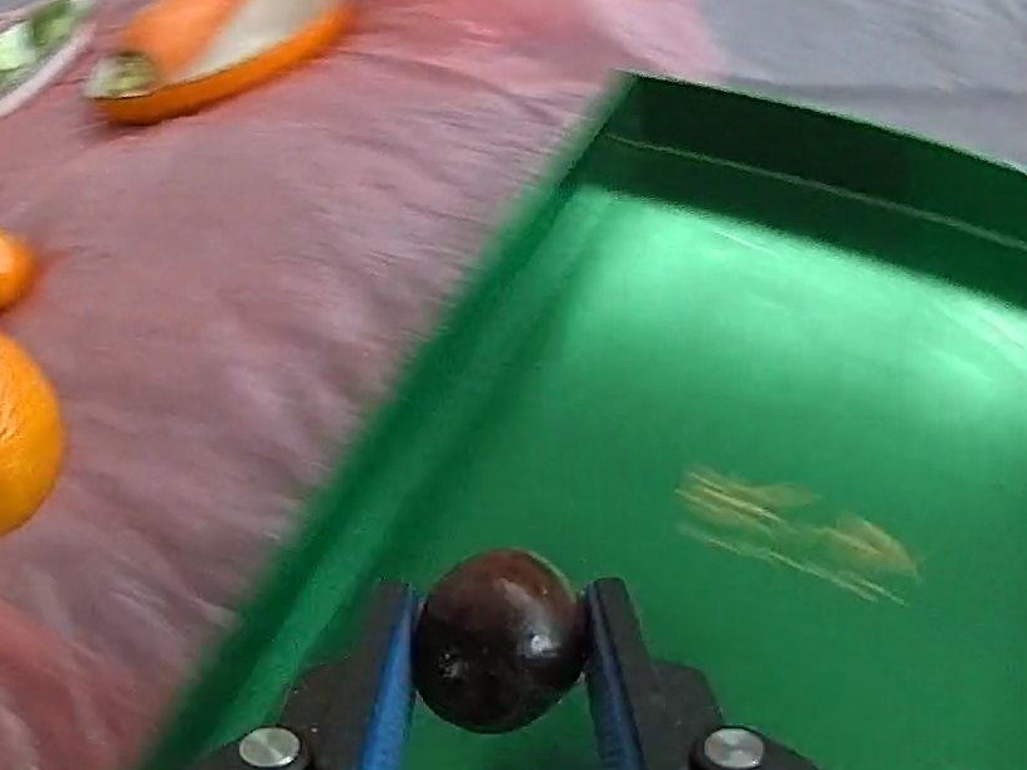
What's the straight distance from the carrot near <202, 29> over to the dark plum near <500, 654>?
The carrot near <202, 29> and the dark plum near <500, 654> sit about 43.5 cm from each other.
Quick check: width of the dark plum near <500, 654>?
A grasp on the dark plum near <500, 654> requires a jaw opening of about 2.5 cm.
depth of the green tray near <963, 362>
The depth at the green tray near <963, 362> is 21.1 cm.
